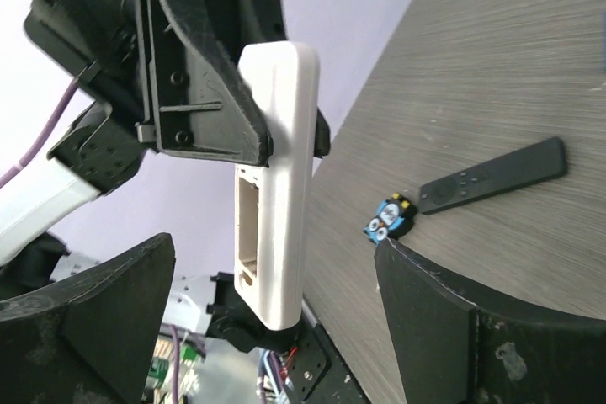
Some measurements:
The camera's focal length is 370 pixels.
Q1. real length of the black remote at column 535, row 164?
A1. 5.9 inches

